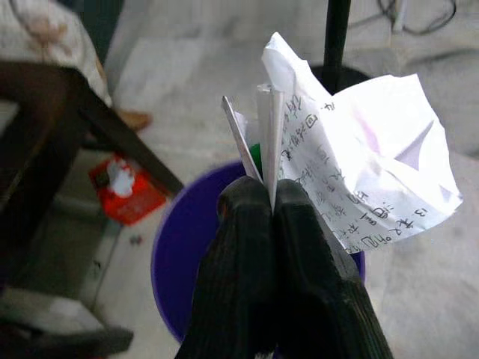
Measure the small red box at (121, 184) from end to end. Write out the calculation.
True size ≈ 15.9 cm
Edges: (106, 161), (143, 216)
Size in pixels = √((143 - 106)² + (216 - 161)²) = 66 px
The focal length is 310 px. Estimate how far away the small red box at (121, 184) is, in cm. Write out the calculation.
Distance from the camera = focal length × true size / size in pixels = 310 × 15.9 / 66 = 74.7 cm
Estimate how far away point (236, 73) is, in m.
0.87
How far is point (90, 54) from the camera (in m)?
0.69
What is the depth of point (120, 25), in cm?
103.3
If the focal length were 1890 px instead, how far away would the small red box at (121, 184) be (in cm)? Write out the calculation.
Distance from the camera = focal length × true size / size in pixels = 1890 × 15.9 / 66 = 455.3 cm
